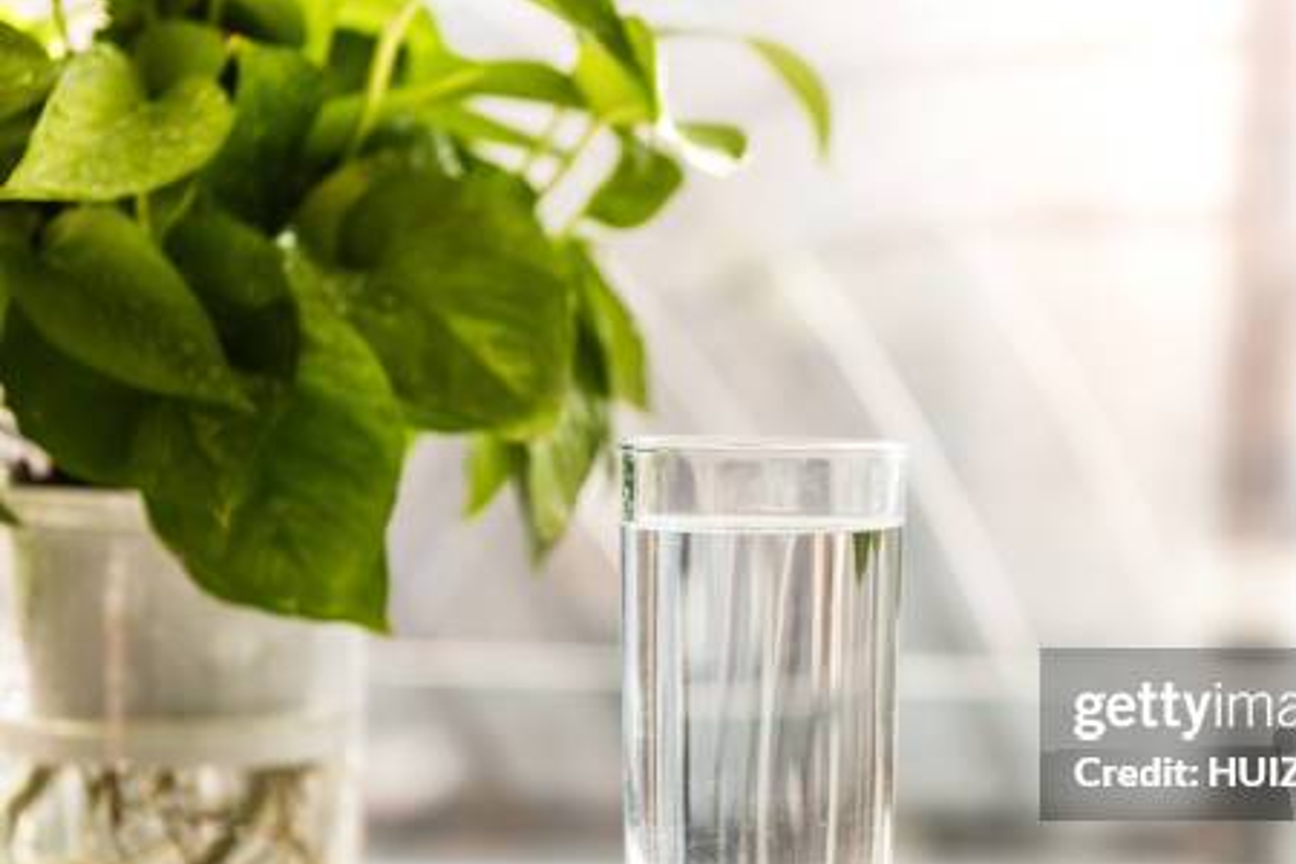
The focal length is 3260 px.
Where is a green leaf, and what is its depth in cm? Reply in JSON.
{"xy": [292, 482], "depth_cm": 81.2}
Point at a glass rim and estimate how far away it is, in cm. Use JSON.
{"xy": [761, 447], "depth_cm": 72.2}
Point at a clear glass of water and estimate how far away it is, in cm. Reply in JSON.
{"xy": [758, 756], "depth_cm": 71.9}
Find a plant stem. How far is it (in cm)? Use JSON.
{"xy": [381, 73], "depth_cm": 85.8}
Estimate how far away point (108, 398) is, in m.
0.815
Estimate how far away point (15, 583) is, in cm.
88.8
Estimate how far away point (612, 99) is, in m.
0.887
